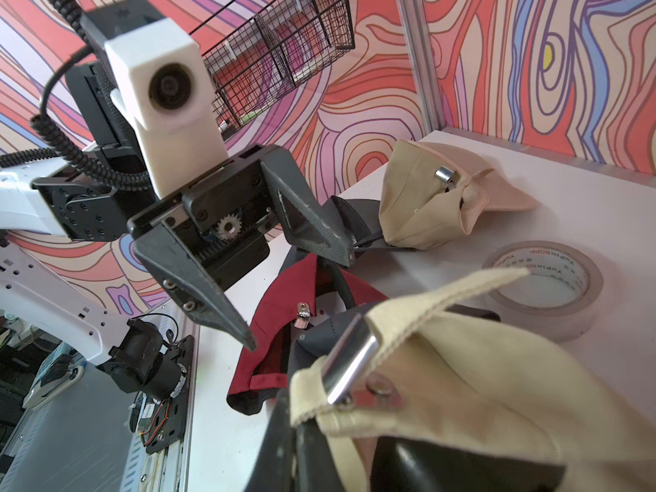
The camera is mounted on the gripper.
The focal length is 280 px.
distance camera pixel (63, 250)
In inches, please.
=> 23.5in from the camera.
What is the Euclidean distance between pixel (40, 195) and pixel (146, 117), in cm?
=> Roughly 19.2cm in a straight line.
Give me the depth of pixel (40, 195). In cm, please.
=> Depth: 21.3cm.
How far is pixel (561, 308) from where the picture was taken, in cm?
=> 30.1cm from the camera.
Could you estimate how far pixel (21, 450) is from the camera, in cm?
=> Roughly 54.9cm from the viewpoint.
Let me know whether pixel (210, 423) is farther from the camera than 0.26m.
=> yep
